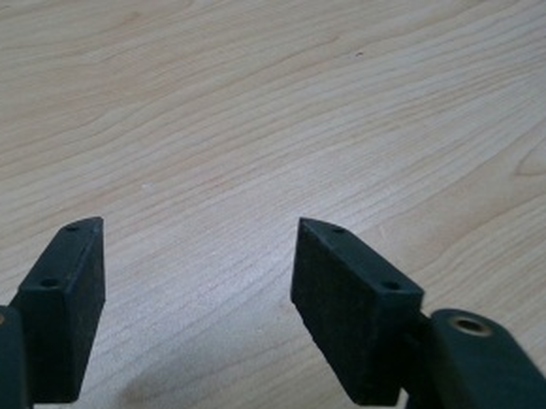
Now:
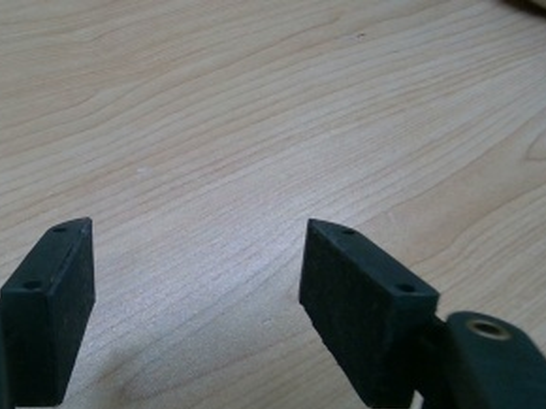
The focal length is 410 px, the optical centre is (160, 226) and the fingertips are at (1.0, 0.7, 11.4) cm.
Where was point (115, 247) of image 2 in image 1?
[119, 259]
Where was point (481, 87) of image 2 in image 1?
[474, 104]
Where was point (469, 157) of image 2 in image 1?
[460, 173]
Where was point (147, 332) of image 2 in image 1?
[148, 338]
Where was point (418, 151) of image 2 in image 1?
[411, 167]
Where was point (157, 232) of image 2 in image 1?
[159, 245]
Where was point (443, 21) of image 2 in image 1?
[441, 39]
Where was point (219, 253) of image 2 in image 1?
[217, 265]
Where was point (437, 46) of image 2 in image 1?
[433, 64]
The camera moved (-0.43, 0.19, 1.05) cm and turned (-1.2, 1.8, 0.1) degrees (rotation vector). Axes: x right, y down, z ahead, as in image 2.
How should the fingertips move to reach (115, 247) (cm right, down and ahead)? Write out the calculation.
In image 1: (119, 259)
Lens distortion: small
With the camera's turn undone = (119, 259) rotated by (1.2, -1.8, -0.1) degrees = (106, 251)
Parallax in x = 106 - 115 = -9 px, too small to triangulate
Estimated depth ≈ 14.5 cm
Right of the camera = (x - centre x) · depth / focal length = (115 - 160) · 14.5 / 410 = -1.6 cm
Down from the camera = (y - centre y) · depth / focal length = (247 - 226) · 14.5 / 410 = 0.7 cm
Offset = (right, down, depth) - fingertips = (-1.6, 0.7, 14.5) - (1.0, 0.7, 11.4) = (-2.6, 0.0, 3.1) cm
Would the fingertips close on that exact spot? no
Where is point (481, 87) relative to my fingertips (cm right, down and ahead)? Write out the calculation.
In image 1: (474, 104)
Lens distortion: small
With the camera's turn undone = (474, 104) rotated by (1.2, -1.8, -0.1) degrees = (456, 97)
Parallax in x = 456 - 481 = -25 px
Pixels from centre = 456 - 160 = 296 px
Depth = (focal length · move right - pixels from centre · move ahead) / parallax = (410 · (-0.43) - 296 · 1.05) / (-25) = (-176.3 - 310.8) / (-25) = -487.1 / (-25) = 19.5 cm
Right of the camera ≈ 15.4 cm
Down from the camera ≈ -6.7 cm
Offset = (right, down, depth) - fingertips = (15.4, -6.7, 19.5) - (1.0, 0.7, 11.4) = (14.4, -7.4, 8.1) cm
Would the fingertips close on that exact spot? no
